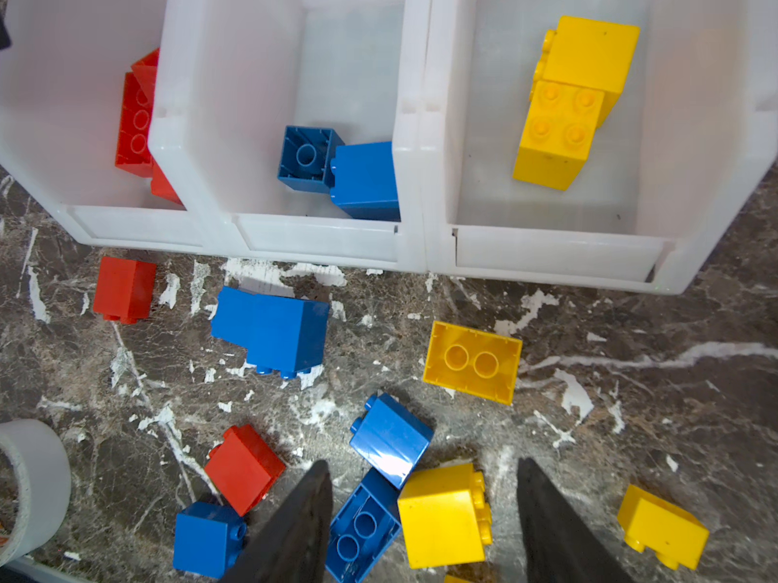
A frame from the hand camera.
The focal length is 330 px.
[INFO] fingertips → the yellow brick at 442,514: 0.090 meters
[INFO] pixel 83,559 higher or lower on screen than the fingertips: lower
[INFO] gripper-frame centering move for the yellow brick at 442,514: right 0.011 meters, then down 0.081 meters
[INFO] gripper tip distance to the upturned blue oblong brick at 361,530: 0.120 meters
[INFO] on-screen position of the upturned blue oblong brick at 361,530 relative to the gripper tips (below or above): below
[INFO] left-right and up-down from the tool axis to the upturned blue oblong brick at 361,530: left 0.032 meters, then down 0.106 meters
